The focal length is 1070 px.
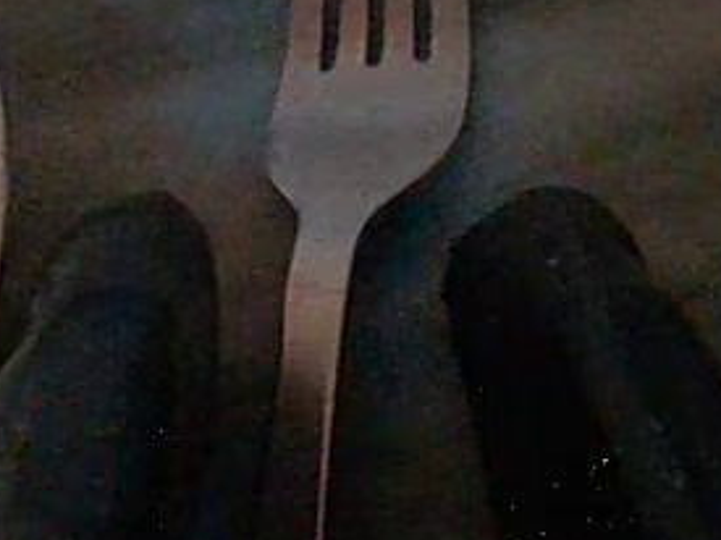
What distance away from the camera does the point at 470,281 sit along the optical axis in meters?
0.099

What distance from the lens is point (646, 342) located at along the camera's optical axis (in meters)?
0.081

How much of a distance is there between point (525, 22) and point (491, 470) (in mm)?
59

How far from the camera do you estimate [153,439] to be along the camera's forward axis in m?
0.068

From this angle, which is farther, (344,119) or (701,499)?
(344,119)

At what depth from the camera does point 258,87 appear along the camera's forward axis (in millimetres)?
133

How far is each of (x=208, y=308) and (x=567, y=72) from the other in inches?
2.17

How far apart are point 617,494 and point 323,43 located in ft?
0.262

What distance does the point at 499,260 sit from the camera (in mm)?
97

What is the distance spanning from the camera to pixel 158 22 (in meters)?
0.145

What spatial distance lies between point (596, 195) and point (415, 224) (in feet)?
0.066

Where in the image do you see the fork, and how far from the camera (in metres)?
[363,106], 0.125 metres

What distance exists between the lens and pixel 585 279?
90 mm

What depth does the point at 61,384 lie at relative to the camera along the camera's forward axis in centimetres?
6.8

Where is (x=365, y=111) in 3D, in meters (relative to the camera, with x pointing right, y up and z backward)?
(0.000, 0.019, -0.124)

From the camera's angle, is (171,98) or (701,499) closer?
(701,499)

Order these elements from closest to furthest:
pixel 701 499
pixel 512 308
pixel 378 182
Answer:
1. pixel 701 499
2. pixel 512 308
3. pixel 378 182

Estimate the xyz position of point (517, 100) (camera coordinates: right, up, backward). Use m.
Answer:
(0.017, 0.019, -0.120)
